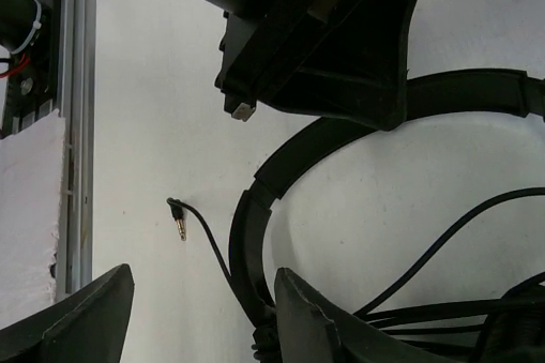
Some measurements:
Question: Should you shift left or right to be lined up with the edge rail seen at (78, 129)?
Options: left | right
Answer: left

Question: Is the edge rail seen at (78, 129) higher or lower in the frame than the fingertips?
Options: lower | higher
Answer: higher

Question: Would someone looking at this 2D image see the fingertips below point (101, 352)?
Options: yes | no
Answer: no

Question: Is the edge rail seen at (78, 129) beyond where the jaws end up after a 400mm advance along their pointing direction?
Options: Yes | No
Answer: No

